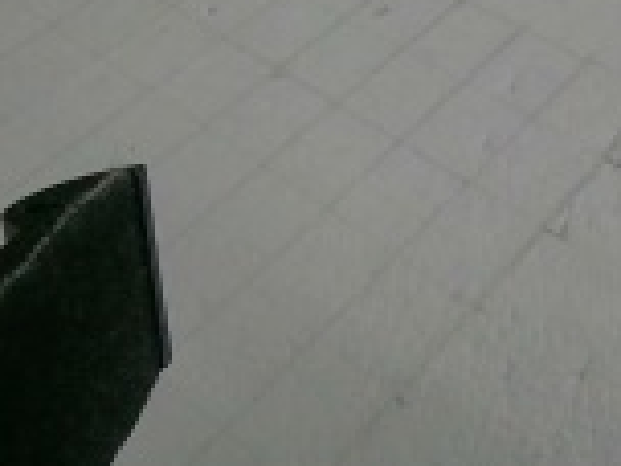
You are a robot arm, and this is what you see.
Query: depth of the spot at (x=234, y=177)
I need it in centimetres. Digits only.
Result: 20.0
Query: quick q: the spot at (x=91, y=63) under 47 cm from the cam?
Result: Yes
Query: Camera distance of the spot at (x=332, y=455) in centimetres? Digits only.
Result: 15.9
